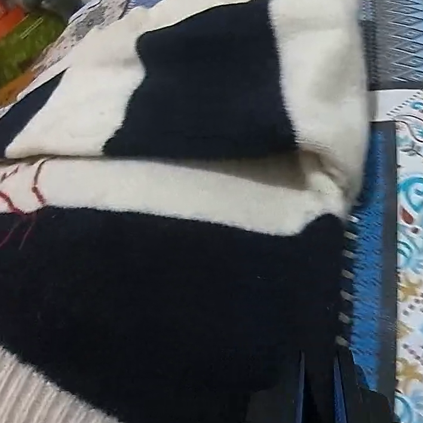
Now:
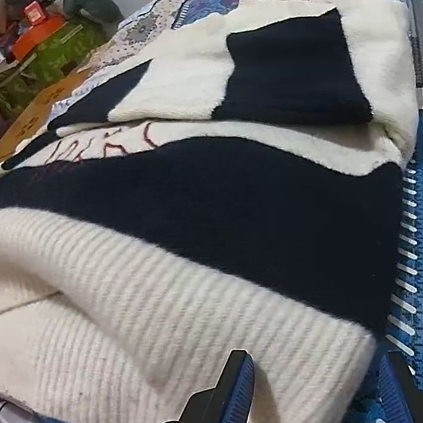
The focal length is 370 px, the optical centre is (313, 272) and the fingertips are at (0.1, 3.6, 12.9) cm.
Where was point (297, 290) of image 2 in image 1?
out of view
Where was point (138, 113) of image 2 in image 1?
[33, 148]
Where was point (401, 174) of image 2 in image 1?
[341, 229]
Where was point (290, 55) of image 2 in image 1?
[207, 58]
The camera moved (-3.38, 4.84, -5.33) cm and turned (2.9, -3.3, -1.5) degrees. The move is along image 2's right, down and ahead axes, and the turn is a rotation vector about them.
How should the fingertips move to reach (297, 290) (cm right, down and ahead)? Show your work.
In image 1: out of view, so can't triangulate
Depth ≈ 14.1 cm
Right of the camera = (x - centre x) × depth / focal length = (297 - 313) × 14.1 / 370 = -0.6 cm
Down from the camera = (y - centre y) × depth / focal length = (290 - 272) × 14.1 / 370 = 0.7 cm
From the fingertips = (right, down, depth) - fingertips = (-0.6, 0.7, 14.1) - (0.1, 3.6, 12.9) = (-0.7, -2.9, 1.2) cm
Would the fingertips close on that exact spot? no
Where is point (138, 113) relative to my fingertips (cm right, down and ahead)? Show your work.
In image 1: (33, 148)
Lens distortion: too large to triangulate
Depth ≈ 24.8 cm
Right of the camera ≈ -13.8 cm
Down from the camera ≈ -12.6 cm
From the fingertips = (right, down, depth) - fingertips = (-13.8, -12.6, 24.8) - (0.1, 3.6, 12.9) = (-13.9, -16.2, 11.9) cm
Would the fingertips close on that exact spot? no
